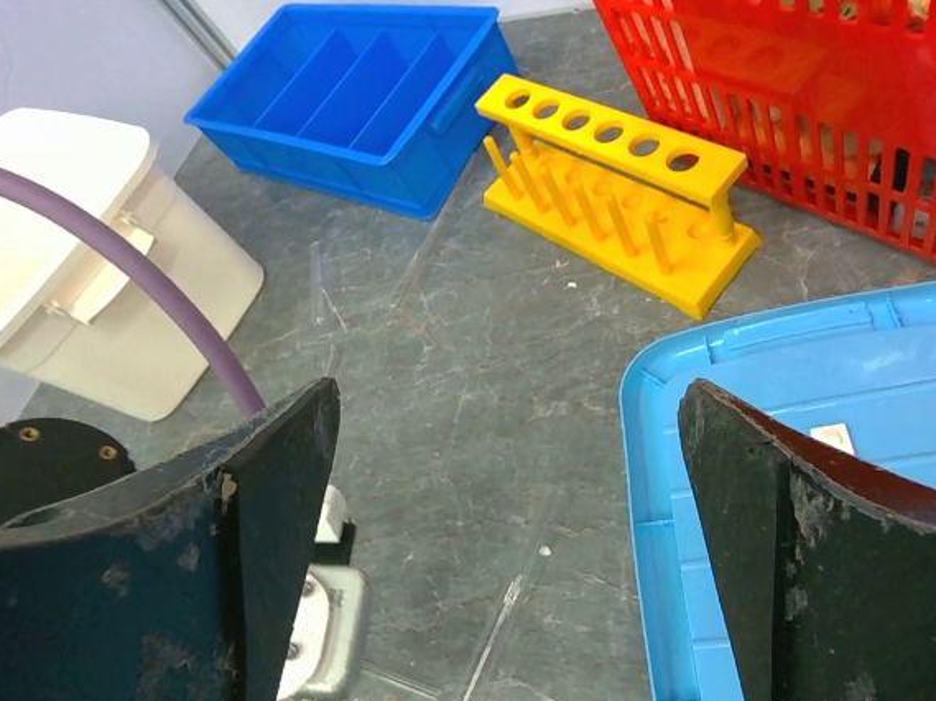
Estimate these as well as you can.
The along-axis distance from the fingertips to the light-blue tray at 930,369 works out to 13.0 cm.
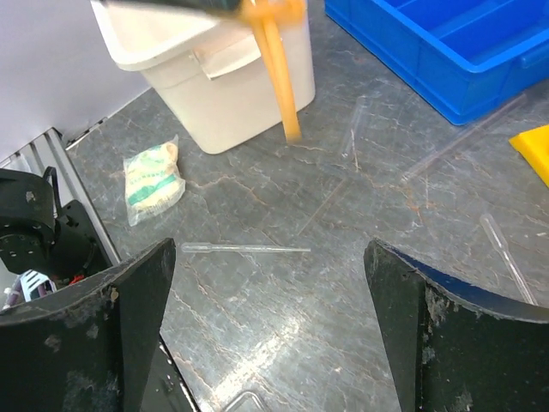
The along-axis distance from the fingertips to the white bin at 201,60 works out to 24.7 cm.
